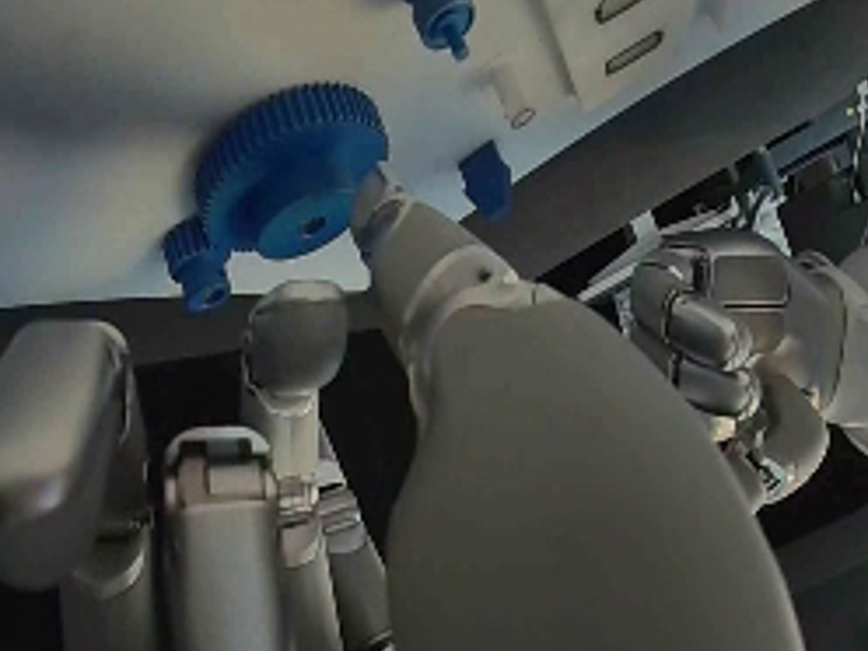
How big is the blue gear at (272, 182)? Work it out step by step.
Physical size ≈ 5.7 cm
Endpoints: (199, 219), (384, 127)
Size in pixels = √((384 - 199)² + (219 - 127)²) = 207 px
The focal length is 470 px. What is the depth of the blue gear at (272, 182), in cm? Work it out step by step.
Distance = focal length · physical size / size in pixels = 470 · 5.7 / 207 = 12.9 cm
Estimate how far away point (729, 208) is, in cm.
127.9
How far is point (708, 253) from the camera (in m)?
0.188
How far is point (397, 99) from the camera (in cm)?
13.8
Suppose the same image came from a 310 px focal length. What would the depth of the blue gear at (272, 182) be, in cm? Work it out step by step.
Distance = focal length · physical size / size in pixels = 310 · 5.7 / 207 = 8.5 cm
